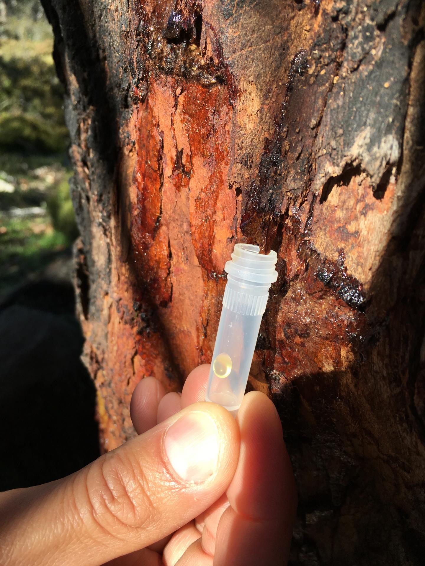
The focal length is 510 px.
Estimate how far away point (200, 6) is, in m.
0.125
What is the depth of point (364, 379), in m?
0.126
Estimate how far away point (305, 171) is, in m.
0.122
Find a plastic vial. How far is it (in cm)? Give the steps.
Location: (239, 324)
Edges: (224, 405), (256, 246)
Apparent size = sqrt((256 - 224)^2 + (405 - 246)^2) = 162 px
Actual size: about 4.3 cm
Distance = focal length * actual size / apparent size = 510 * 4.3 / 162 = 13.5 cm
